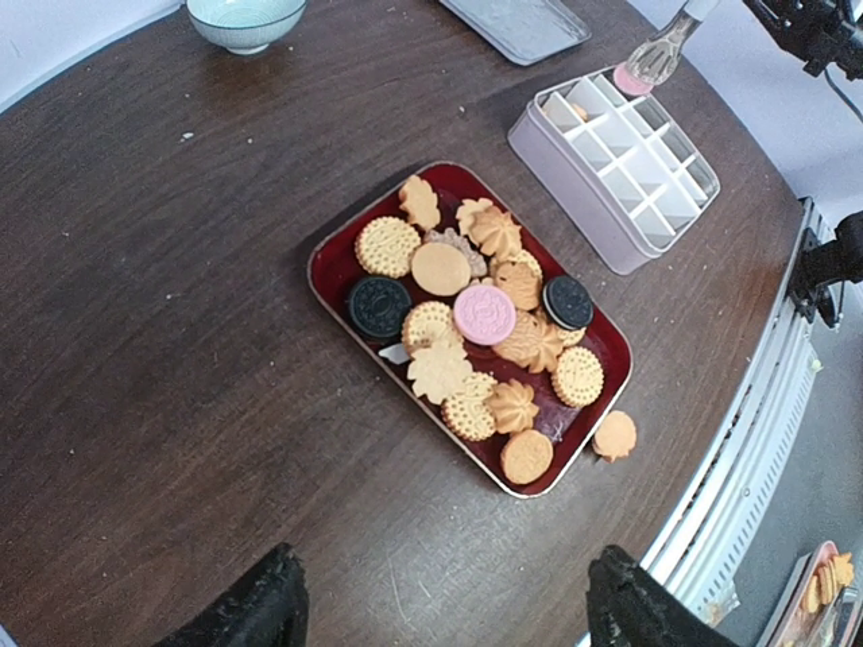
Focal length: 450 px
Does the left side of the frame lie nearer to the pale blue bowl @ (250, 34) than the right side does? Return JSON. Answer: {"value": "yes"}
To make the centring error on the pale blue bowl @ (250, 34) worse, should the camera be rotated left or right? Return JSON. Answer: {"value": "right"}
